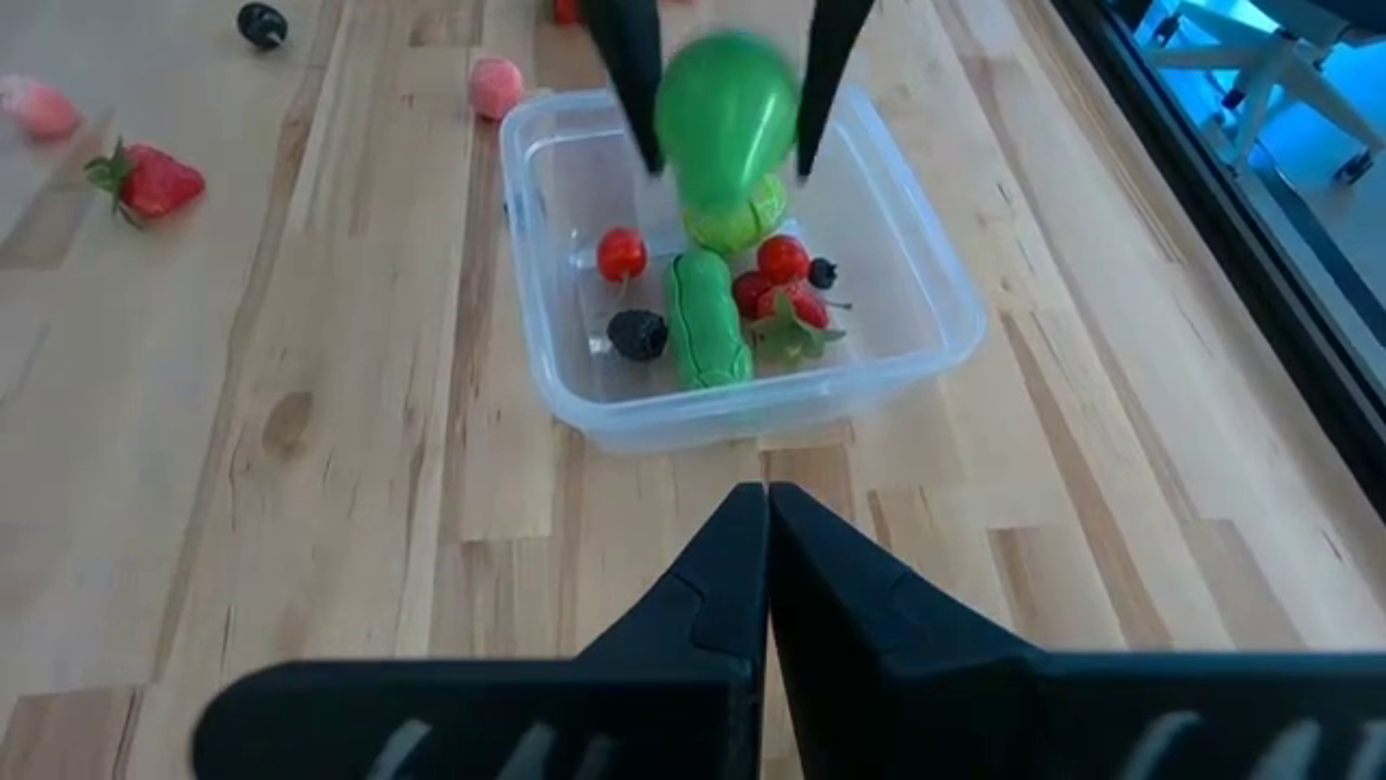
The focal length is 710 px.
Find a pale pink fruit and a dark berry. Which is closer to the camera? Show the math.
Pale pink fruit: at (35, 105), depth ≈ 35.2 cm
Dark berry: at (637, 332), depth ≈ 31.6 cm
Depths: 31.6 < 35.2
Closer to the camera: dark berry
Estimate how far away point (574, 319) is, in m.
0.331
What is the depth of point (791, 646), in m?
0.087
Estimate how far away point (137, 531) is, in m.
0.267
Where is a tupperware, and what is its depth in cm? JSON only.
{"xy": [585, 191], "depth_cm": 34.0}
